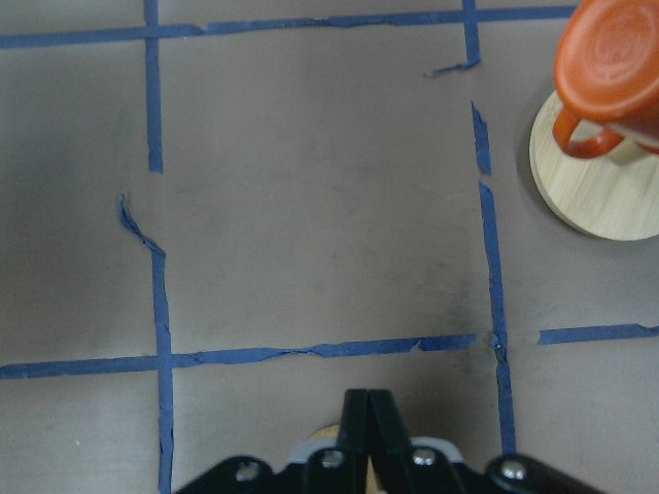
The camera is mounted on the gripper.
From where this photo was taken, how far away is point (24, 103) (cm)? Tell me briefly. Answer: The distance between the lens and point (24, 103) is 34.3 cm.
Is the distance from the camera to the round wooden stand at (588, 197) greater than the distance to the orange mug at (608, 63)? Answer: yes
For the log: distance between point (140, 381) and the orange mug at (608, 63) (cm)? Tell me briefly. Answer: A string stretched from point (140, 381) to the orange mug at (608, 63) would measure 33.2 cm.
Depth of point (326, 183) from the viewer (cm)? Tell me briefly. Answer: From the lens, point (326, 183) is about 34.2 cm away.
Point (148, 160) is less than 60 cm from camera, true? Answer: yes
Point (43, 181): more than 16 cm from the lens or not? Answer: yes
